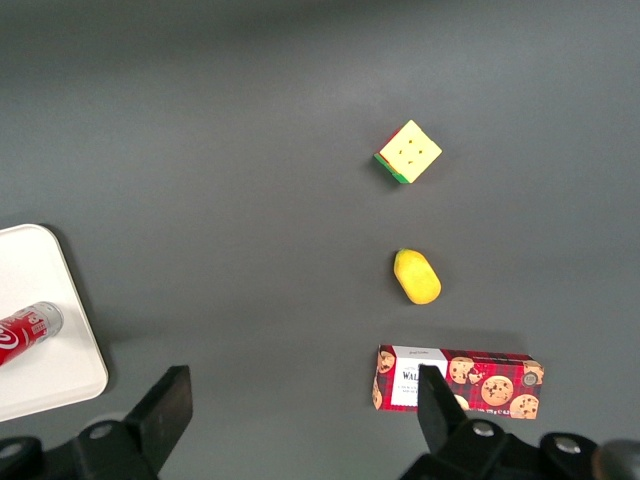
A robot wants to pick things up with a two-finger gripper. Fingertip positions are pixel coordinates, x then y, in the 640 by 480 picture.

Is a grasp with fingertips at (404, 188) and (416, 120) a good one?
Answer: Yes

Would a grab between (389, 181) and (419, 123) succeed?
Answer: Yes

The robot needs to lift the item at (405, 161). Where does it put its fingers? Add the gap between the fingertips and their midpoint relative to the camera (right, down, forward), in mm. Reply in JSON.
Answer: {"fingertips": [[384, 132], [424, 174]], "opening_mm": 76, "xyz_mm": [104, -114, 505]}

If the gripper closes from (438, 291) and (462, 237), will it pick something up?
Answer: No

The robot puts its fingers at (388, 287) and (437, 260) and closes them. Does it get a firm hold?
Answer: Yes

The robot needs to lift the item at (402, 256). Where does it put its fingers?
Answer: [[392, 286], [433, 261]]

